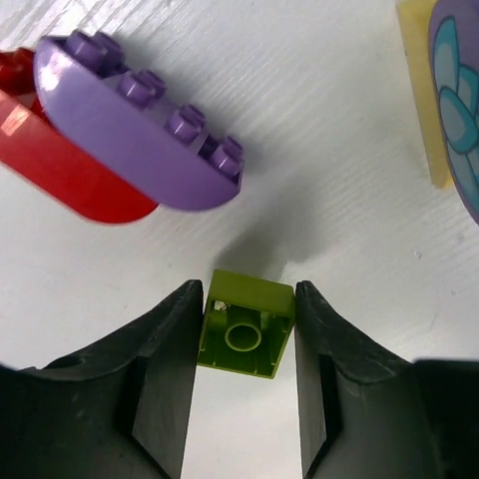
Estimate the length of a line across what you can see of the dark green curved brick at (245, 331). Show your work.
Actual size ~ 3.6 cm
Opposite edges: (237, 371), (257, 278)
Size in the image = sqrt((257 - 237)**2 + (371 - 278)**2) = 95 px
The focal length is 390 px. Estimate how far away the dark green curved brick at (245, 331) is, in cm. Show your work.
Distance from the camera = focal length * actual size / size in the image = 390 * 3.6 / 95 = 14.8 cm
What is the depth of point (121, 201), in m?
0.117
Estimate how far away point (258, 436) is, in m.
0.216
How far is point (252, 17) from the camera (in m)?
0.120
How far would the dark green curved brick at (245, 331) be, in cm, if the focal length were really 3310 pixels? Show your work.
Distance from the camera = focal length * actual size / size in the image = 3310 * 3.6 / 95 = 125.4 cm
